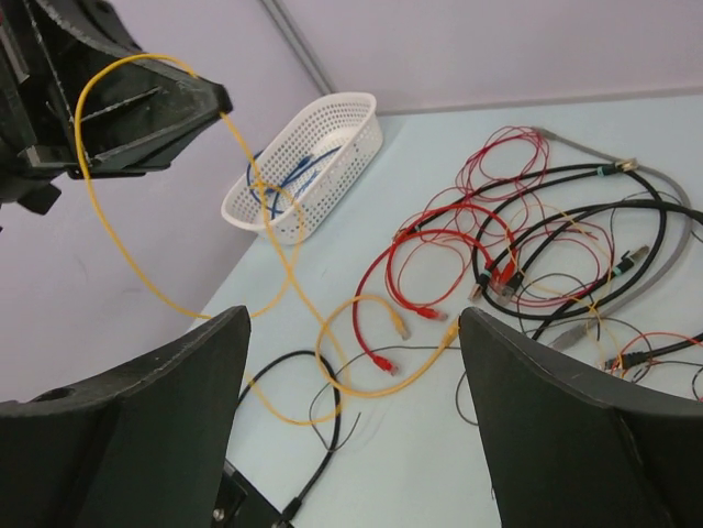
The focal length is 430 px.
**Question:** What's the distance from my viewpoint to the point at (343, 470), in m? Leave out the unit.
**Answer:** 0.496

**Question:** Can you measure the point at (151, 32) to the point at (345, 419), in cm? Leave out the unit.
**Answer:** 70.8

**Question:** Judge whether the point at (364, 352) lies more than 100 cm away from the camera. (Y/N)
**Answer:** N

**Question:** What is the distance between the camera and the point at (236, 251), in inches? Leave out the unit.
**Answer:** 36.6

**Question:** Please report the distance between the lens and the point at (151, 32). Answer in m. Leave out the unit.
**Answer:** 0.727

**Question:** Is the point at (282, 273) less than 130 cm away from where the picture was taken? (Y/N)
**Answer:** Y

